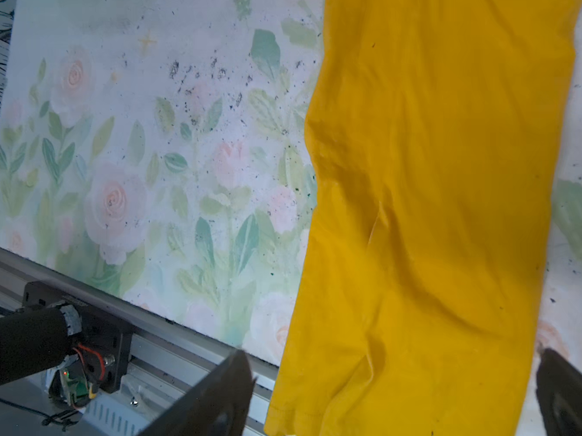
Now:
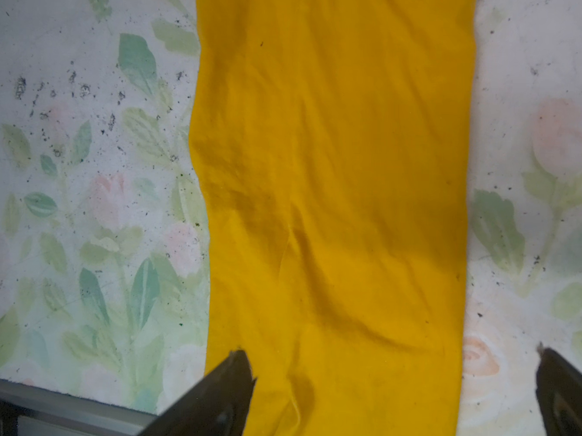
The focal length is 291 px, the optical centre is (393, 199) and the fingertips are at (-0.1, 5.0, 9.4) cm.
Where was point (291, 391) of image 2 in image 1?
[367, 349]
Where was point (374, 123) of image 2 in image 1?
[468, 118]
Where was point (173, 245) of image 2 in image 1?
[275, 205]
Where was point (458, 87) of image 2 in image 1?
[554, 91]
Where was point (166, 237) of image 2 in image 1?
[269, 198]
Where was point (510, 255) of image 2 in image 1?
out of view
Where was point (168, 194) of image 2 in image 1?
[276, 161]
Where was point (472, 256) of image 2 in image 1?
[551, 244]
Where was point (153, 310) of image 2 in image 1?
[250, 259]
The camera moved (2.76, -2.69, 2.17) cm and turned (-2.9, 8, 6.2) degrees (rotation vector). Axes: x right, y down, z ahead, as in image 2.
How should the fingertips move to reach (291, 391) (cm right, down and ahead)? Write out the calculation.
Match in image 1: (367, 349)
Lens distortion: small
With the camera's turn undone = (367, 349) rotated by (2.9, -8, -6.2) degrees = (342, 337)
Disparity in y = 337 − 391 = -54 px
Pixels from centre = 337 − 199 = 138 px
Depth = (focal length × move down − pixels from centre × move ahead) / disparity = (291 × (-2.69) − 138 × 2.17) / (-54) = (-782.79 − 299.46) / (-54) = -1082.25 / (-54) = 20.0 cm
Right of the camera ≈ -7.0 cm
Down from the camera ≈ 12.3 cm
From the fingertips = (right, down, depth) − fingertips = (-7.0, 12.3, 20.0) − (-0.1, 5.0, 9.4) = (-6.9, 7.3, 10.6) cm
Is that point where the fingertips would close? no
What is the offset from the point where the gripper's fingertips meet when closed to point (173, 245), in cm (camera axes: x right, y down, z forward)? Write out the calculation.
Match in image 1: (275, 205)
Lens distortion: small
With the camera's turn undone = (275, 205) rotated by (2.9, -8, -6.2) degrees = (225, 206)
Disparity in x = 225 − 173 = 52 px
Pixels from centre = 225 − 393 = -168 px
Depth = (focal length × move right − pixels from centre × move ahead) / disparity = (291 × 2.76 − (-168) × 2.17) / 52 = (803.16 − (-364.56)) / 52 = 1167.72 / 52 = 22.5 cm
Right of the camera ≈ -16.9 cm
Down from the camera ≈ 3.3 cm
From the fingertips = (right, down, depth) − fingertips = (-16.9, 3.3, 22.5) − (-0.1, 5.0, 9.4) = (-16.8, -1.7, 13.1) cm
Is that point where the fingertips would close? no
